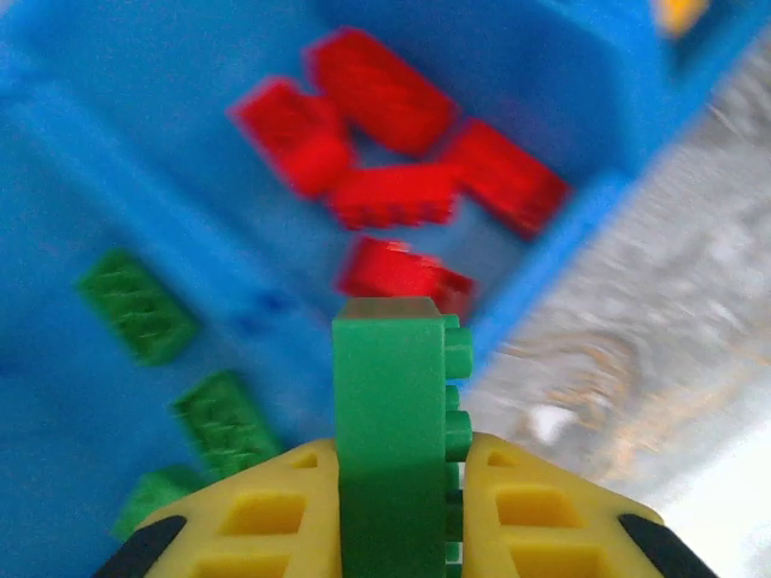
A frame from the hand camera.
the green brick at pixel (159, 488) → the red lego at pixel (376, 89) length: 22.4 centimeters
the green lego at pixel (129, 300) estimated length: 6.7 centimeters
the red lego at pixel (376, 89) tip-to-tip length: 7.7 centimeters
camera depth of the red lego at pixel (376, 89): 24.3 centimeters
